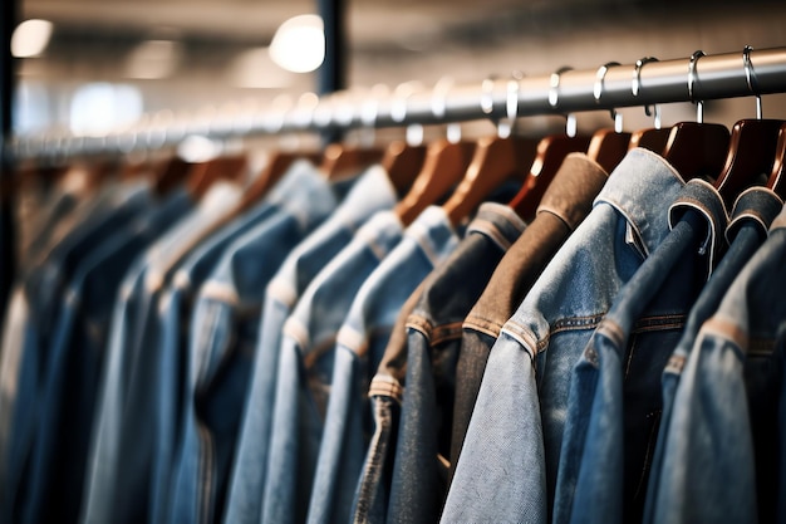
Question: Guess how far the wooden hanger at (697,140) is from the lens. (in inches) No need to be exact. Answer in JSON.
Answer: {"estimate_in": 43}

